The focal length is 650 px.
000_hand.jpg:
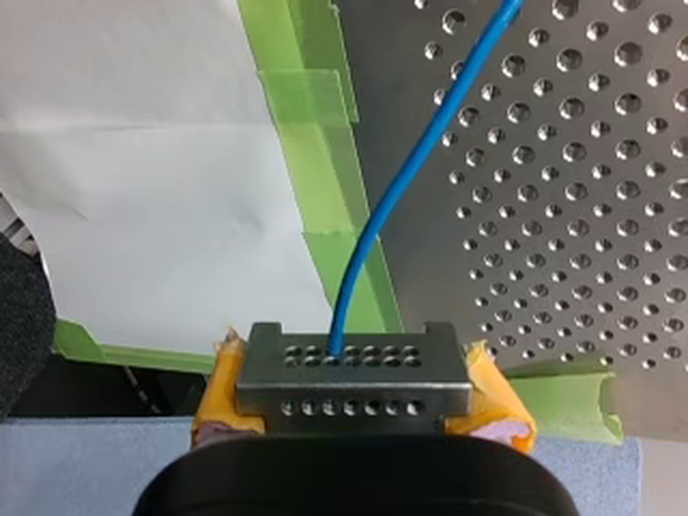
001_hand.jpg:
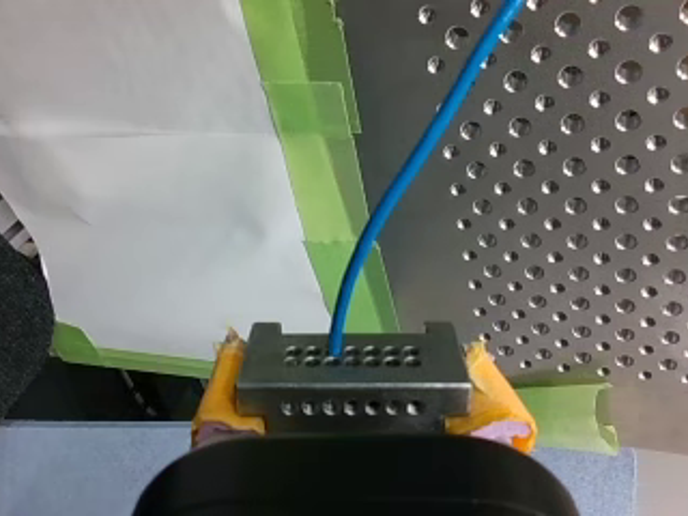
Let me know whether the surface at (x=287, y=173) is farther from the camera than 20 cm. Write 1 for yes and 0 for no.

1

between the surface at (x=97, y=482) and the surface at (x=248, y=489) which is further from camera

surface at (x=97, y=482)

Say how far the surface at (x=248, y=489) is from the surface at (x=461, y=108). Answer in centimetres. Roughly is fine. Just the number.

22

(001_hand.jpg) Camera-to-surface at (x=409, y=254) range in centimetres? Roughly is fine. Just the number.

34

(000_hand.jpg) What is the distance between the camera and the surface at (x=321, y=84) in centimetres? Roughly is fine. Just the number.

29

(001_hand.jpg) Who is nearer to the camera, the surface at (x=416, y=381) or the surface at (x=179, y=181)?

surface at (x=416, y=381)

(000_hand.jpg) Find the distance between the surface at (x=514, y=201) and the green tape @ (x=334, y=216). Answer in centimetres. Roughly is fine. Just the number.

9

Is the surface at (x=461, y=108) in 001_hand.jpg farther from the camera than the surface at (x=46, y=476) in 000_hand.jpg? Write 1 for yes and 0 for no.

0

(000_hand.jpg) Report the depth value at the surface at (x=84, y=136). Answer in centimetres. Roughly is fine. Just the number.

38

